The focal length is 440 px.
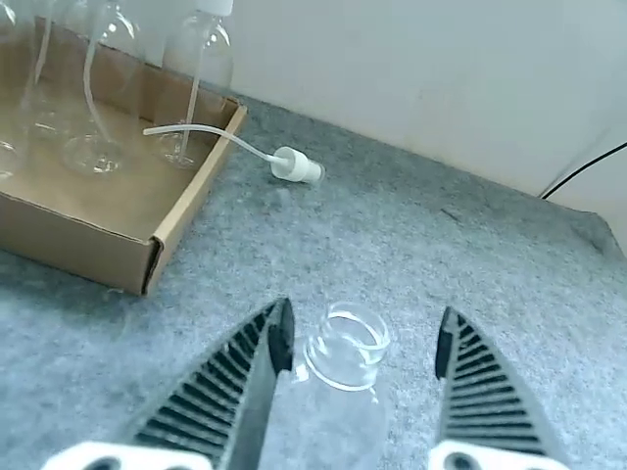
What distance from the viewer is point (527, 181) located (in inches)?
24.73

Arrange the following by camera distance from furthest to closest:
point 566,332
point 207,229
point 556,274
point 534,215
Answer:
point 534,215
point 556,274
point 566,332
point 207,229

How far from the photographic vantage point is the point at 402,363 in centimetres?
33.2

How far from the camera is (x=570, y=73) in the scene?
52.3cm

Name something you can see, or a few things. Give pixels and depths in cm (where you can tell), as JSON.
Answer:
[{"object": "cardboard box", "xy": [79, 246]}, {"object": "white wall", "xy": [411, 69], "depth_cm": 53.3}, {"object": "uncapped clear bottle", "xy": [338, 387]}]

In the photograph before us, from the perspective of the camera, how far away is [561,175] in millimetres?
618

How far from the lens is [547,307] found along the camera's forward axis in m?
0.448

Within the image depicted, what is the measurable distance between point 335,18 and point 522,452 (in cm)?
51.1

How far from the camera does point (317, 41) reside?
1.707 ft

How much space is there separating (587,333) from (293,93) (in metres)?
0.430

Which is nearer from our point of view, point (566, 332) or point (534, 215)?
point (566, 332)

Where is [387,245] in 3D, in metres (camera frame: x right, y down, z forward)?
(0.061, 0.010, 0.425)

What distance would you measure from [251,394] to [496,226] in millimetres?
477

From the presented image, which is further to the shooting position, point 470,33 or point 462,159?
point 462,159

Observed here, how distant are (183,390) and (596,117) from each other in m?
0.621

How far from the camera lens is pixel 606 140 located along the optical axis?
0.577 metres

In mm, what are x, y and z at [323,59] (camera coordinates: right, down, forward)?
(0, -213, 534)

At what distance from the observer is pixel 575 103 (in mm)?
547
